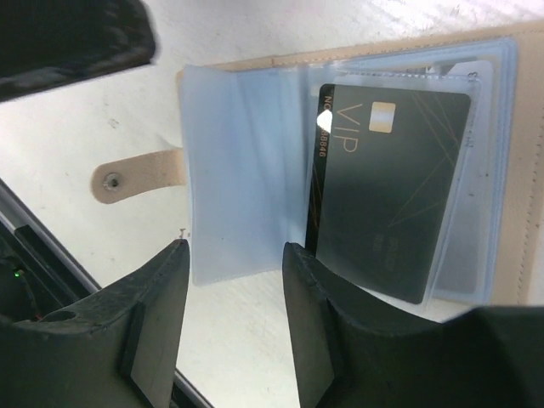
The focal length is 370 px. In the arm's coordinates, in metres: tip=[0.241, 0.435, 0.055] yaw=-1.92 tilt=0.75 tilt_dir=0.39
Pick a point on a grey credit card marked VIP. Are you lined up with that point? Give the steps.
Grey credit card marked VIP: at (391, 131)
Going straight down, the gripper lands at: (280, 216)
Gap right in the picture ≈ 0.048 m
Gap up in the picture ≈ 0.047 m
Picture right, in the arm's axes = (cos(yaw), sin(yaw)) = (cos(-1.92), sin(-1.92)) = (-0.342, -0.940)
Picture up, in the arm's axes = (-sin(yaw), cos(yaw)) = (0.940, -0.342)
Move = gap right × picture right + gap up × picture up = 0.048 × (-0.342, -0.940) + 0.047 × (0.940, -0.342) = (0.028, -0.061) m
Goal = tip + move = (0.241, 0.435) + (0.028, -0.061) = (0.269, 0.374) m
Length of the move = √(0.028² + (-0.061)²) = 0.067 m
Lined up (within 0.02 m)? 0.067 ≥ 0.02, so no
